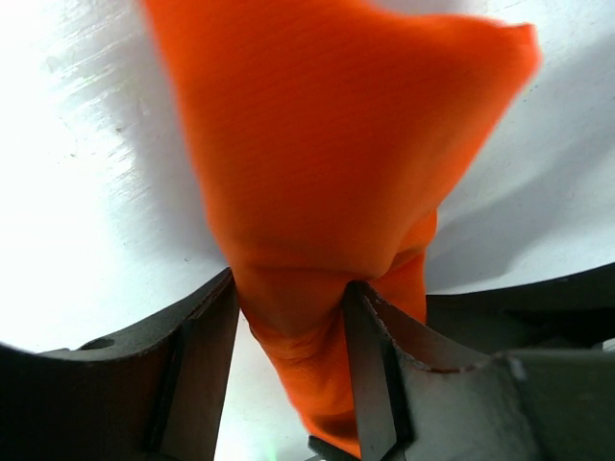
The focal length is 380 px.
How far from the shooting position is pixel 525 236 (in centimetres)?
19.1

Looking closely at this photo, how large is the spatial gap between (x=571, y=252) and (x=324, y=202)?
177 millimetres

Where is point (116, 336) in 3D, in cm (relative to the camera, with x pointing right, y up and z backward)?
(-4.1, -2.2, -8.1)

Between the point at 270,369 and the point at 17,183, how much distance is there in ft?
0.505

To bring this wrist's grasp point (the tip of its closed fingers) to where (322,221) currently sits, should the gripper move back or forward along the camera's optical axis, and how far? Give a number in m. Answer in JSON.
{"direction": "back", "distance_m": 0.034}

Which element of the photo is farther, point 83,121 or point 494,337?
point 494,337

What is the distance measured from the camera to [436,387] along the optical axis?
4.7 centimetres

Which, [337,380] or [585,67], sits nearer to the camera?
[585,67]

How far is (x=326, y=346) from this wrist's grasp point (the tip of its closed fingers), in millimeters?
32

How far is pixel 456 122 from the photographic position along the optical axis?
0.360 ft

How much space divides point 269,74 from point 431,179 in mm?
63

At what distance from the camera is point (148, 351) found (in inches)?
2.66

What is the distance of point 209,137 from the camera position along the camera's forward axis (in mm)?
106

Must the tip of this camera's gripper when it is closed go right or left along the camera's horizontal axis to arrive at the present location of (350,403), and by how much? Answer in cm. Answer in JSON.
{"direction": "right", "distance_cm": 2.6}

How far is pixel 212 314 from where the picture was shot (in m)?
0.106

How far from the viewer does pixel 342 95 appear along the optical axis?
0.100 m

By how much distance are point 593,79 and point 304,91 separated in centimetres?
11.3

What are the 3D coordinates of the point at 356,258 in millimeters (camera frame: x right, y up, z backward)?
(17, -9, -125)

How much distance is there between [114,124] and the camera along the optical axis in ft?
0.344

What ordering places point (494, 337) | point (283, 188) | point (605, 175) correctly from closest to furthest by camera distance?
point (283, 188), point (494, 337), point (605, 175)

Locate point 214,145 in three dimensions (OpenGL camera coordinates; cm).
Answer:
(-2.6, 2.5, -10.6)

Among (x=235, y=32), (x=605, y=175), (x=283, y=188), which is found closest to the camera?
(x=235, y=32)

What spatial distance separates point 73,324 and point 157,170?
82 millimetres

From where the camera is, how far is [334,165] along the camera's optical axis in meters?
0.108

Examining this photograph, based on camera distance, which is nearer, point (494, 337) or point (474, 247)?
point (494, 337)

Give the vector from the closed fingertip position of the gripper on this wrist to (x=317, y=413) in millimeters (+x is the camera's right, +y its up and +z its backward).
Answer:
(11, -68, -28)

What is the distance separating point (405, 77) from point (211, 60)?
50 millimetres
